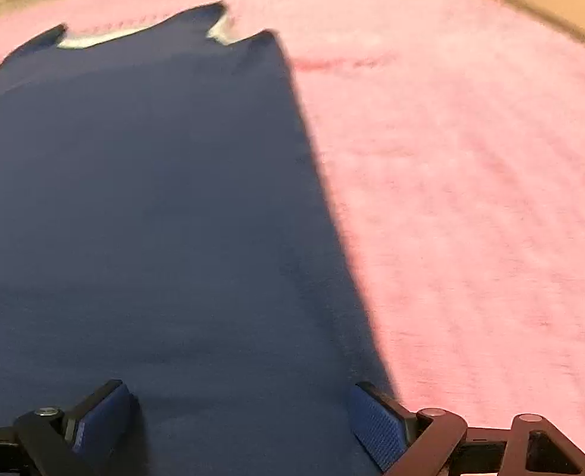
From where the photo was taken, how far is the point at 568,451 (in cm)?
7.4

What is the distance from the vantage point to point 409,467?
0.242 feet

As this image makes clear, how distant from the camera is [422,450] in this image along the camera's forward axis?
3.16 inches

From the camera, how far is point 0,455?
0.232 ft
